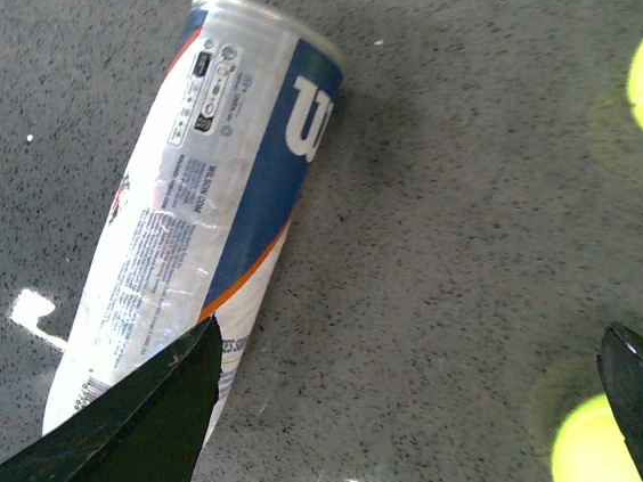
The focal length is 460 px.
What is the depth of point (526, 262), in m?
0.226
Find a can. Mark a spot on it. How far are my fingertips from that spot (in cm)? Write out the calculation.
Where the fingertips would meet: at (400, 333), depth ≈ 10.0 cm
Can: at (194, 234), depth ≈ 18.8 cm
Ahead = object depth - fingertip depth = 18.8 - 10.0 = 8.8 cm
Right of the fingertips ≈ -7.9 cm
Down from the fingertips ≈ -2.1 cm
Straight-line distance = √(ahead² + right² + down²) = √(8.8² + (-7.9)² + (-2.1)²) = 12.0 cm
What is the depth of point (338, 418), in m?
0.239
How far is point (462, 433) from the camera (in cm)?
22.6
